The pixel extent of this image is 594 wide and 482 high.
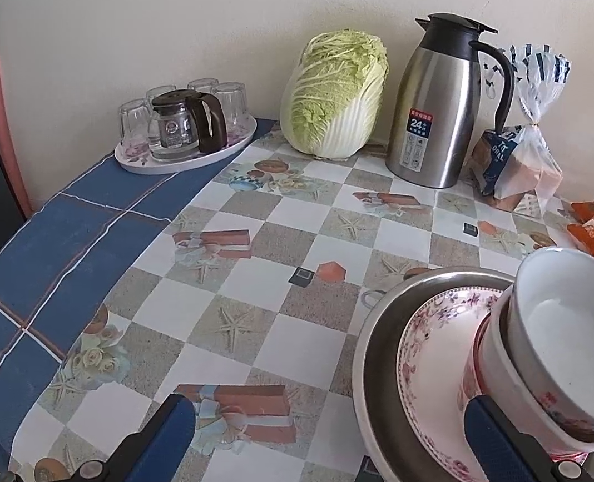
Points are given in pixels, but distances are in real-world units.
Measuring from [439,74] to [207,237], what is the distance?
1.249 ft

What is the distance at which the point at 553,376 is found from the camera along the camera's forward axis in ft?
0.33

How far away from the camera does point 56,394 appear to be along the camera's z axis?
23.4 cm

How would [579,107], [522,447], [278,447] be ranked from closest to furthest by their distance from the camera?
[522,447], [278,447], [579,107]

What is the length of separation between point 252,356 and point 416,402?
0.14 m

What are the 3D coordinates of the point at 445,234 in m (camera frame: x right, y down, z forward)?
(0.189, -0.014, 0.411)

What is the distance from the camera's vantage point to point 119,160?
54.3cm

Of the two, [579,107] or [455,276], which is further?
[579,107]

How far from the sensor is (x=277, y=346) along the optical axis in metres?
0.28

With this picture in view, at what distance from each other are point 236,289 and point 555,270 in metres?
0.28

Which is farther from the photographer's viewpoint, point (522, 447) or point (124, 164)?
point (124, 164)

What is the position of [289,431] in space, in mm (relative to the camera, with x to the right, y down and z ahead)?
(-8, 140, 224)

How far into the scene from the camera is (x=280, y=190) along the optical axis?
0.47m

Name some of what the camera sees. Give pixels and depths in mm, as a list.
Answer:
- thermos (440, 105): 430 mm
- bread bag (518, 166): 404 mm

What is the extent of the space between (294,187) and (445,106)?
24.8 cm

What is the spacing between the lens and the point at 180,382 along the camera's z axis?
0.25 m

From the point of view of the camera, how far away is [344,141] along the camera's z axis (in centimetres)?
49.9

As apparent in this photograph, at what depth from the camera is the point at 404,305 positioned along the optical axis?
0.25 meters
